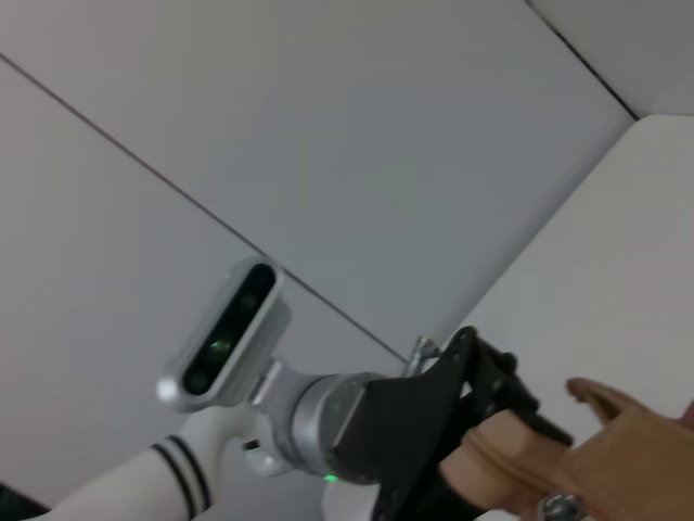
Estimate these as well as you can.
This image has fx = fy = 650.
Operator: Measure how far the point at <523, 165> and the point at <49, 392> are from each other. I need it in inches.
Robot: roughly 24.0 inches
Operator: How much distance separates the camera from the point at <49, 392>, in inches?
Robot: roughly 29.4 inches
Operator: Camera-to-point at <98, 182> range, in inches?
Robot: roughly 27.6 inches
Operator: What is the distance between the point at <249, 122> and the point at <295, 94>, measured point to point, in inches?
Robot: roughly 2.3 inches
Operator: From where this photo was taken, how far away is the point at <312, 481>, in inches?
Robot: roughly 33.3 inches
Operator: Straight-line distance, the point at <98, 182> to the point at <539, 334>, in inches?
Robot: roughly 19.2 inches
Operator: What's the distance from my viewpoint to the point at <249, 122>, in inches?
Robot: roughly 28.3 inches
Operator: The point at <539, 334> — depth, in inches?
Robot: roughly 26.3 inches
